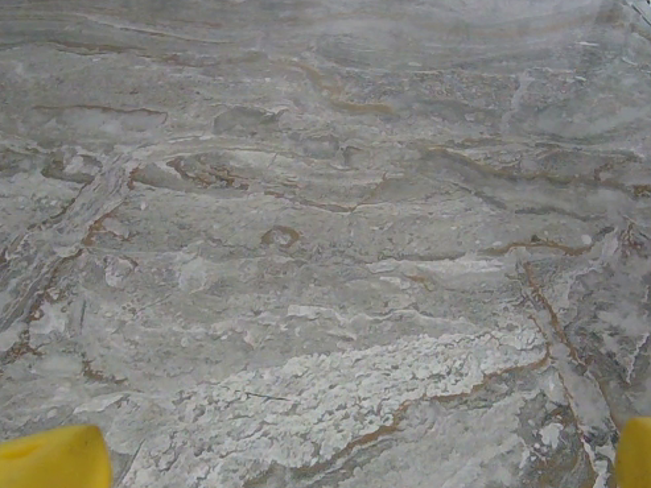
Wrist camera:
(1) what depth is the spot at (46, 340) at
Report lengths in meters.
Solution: Maybe 0.18 meters.
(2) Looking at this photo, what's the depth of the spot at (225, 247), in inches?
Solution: It's about 8 inches away.
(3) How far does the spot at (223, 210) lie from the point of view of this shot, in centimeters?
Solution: Its depth is about 22 centimeters.
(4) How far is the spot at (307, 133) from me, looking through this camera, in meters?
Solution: Close to 0.25 meters.
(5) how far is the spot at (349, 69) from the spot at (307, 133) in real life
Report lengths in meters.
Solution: My estimate is 0.06 meters.
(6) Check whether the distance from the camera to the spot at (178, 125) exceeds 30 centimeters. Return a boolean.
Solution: False
